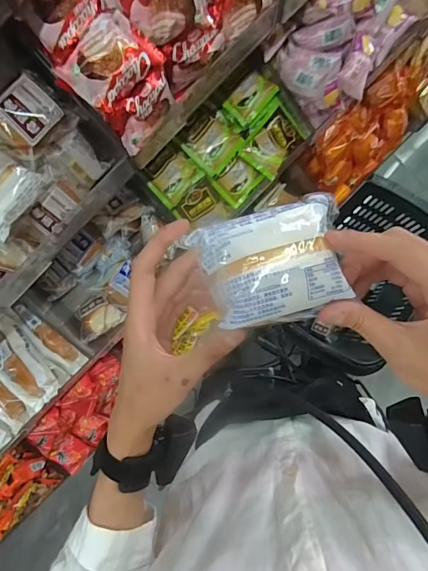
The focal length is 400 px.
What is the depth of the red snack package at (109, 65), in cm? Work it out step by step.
Edges: (138, 31), (76, 94)
True span ≈ 10.4 cm
Span in the image = √((138 - 76)² + (94 - 31)²) = 88 px
Depth = focal length · true span / span in the image = 400 · 10.4 / 88 = 47.3 cm
